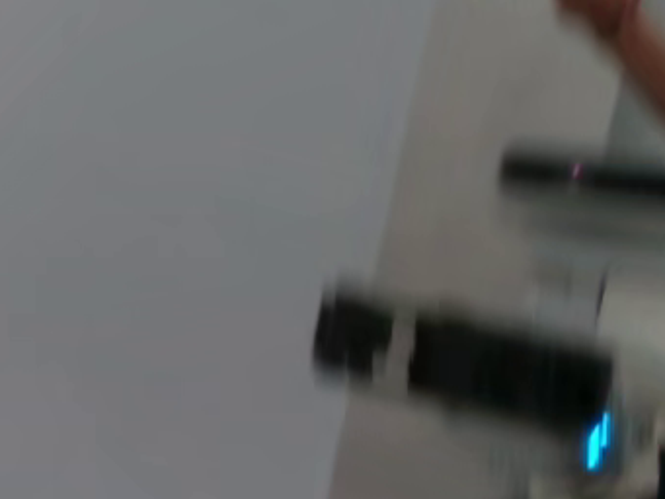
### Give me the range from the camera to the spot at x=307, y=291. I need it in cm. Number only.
84.3

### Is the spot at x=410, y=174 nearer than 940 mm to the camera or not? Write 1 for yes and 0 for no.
0

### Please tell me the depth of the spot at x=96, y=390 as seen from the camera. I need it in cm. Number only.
83.4

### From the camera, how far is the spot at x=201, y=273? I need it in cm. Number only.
83.7

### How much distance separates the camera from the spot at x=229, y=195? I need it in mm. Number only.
836

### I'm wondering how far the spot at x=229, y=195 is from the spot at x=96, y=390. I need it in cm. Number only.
16.8

